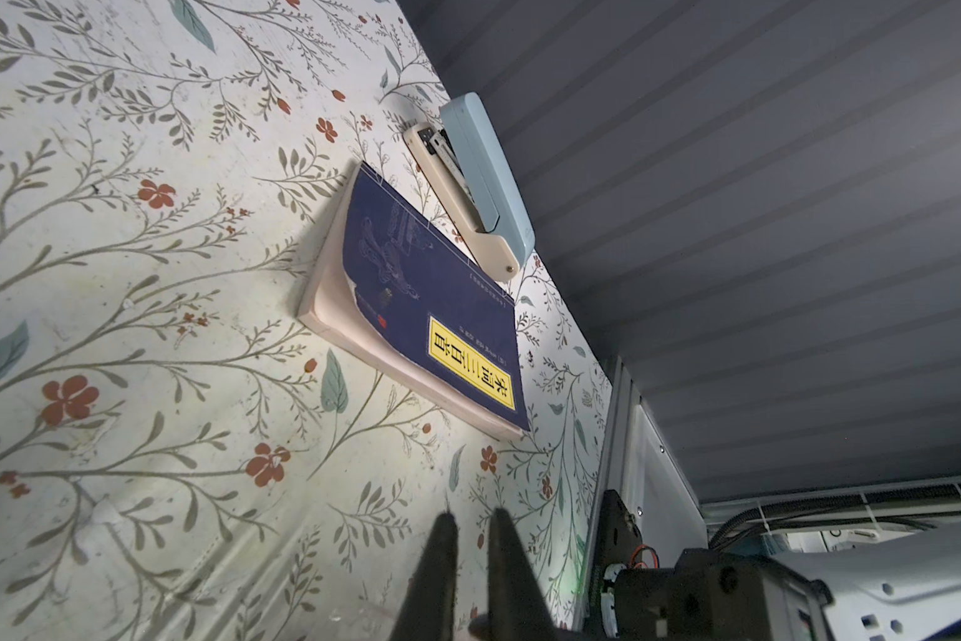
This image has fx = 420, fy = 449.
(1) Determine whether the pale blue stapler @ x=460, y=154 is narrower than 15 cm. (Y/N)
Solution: Y
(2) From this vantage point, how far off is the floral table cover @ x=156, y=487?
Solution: about 15.7 cm
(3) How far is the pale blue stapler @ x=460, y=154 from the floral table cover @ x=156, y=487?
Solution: about 28.4 cm
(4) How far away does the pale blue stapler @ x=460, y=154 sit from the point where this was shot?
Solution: about 35.1 cm
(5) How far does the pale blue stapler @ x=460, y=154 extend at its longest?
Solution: about 13.1 cm
